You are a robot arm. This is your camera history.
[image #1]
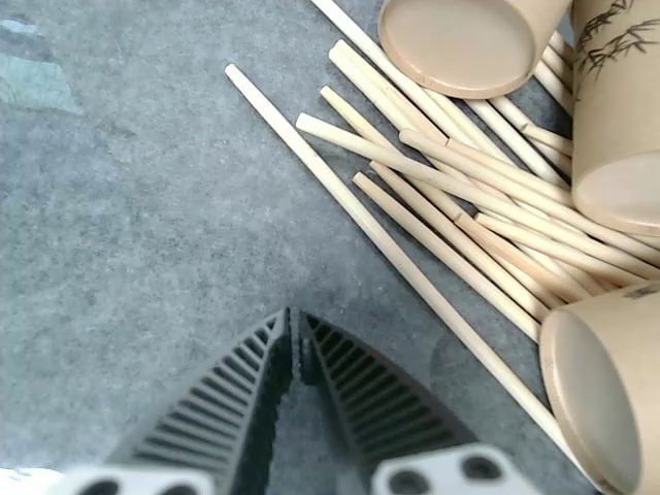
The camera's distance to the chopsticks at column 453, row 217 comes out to 169 mm.
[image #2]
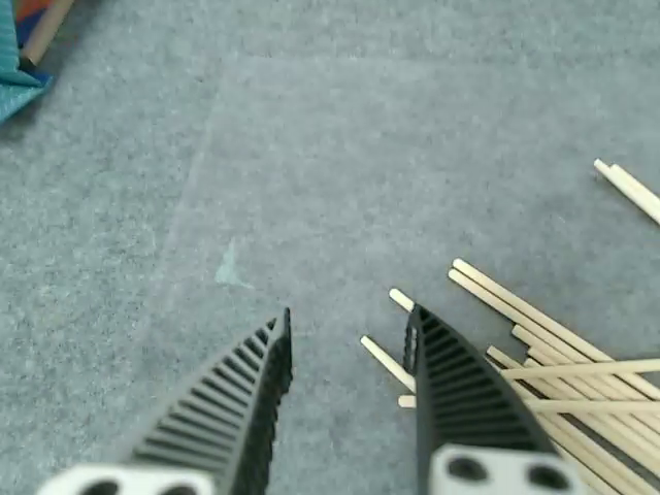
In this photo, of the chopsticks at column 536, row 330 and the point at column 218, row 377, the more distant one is the chopsticks at column 536, row 330.
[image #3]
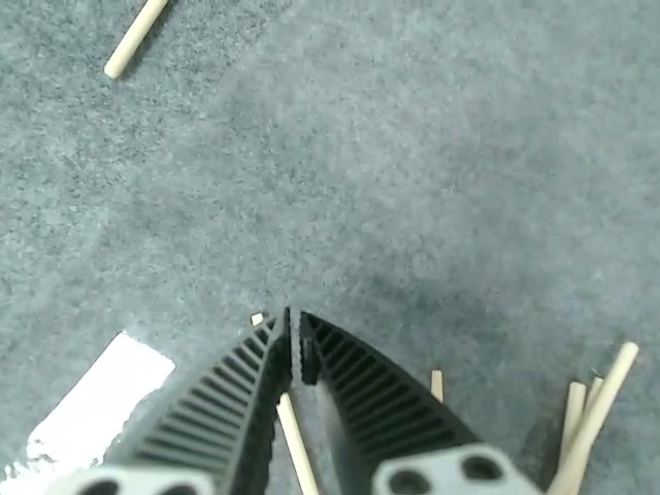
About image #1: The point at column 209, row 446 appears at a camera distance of 79 mm.
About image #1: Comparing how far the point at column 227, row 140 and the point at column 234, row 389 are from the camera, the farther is the point at column 227, row 140.
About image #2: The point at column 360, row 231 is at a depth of 278 mm.
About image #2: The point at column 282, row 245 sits 280 mm from the camera.
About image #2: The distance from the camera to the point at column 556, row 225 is 267 mm.
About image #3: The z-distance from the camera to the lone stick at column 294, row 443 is 179 mm.
